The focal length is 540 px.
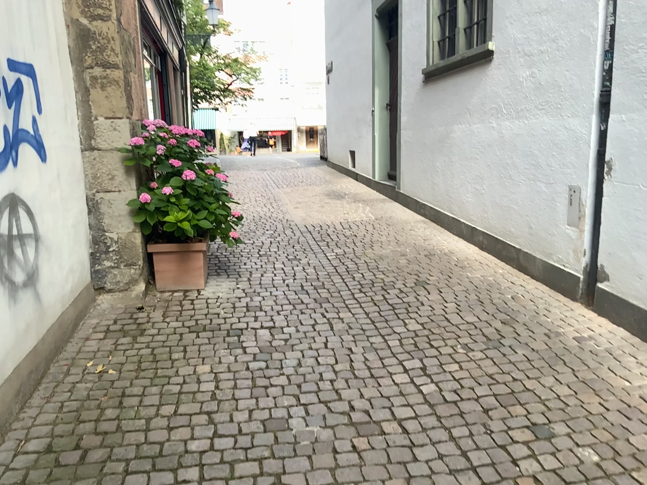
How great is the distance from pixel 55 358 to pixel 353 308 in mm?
1965

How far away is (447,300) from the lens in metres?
4.00

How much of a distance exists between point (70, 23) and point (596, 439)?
12.7 feet

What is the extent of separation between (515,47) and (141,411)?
4.00 metres

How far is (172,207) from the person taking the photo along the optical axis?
3.97 m

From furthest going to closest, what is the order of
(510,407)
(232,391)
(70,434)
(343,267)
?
(343,267), (232,391), (510,407), (70,434)

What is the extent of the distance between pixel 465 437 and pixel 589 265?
1877 millimetres

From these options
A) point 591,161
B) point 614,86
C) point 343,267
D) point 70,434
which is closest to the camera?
point 70,434

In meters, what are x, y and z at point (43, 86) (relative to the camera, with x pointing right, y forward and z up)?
(-1.59, 3.11, 0.91)

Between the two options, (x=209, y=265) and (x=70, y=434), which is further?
(x=209, y=265)

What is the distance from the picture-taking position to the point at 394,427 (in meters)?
2.48

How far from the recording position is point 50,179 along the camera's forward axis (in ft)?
10.3

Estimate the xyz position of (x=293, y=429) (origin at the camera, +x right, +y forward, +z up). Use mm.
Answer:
(-114, 2461, -853)

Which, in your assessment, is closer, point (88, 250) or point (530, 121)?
point (88, 250)

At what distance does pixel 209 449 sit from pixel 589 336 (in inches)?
92.1

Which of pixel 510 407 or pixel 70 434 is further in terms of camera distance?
pixel 510 407

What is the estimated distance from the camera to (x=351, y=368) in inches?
119

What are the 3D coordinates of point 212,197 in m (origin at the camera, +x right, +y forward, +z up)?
(-0.83, 4.23, 0.36)

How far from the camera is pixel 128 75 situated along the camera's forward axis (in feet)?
12.7

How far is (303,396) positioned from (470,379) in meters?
0.90

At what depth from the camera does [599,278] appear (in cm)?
358

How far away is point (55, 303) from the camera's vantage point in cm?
314

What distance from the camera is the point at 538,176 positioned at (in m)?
4.25
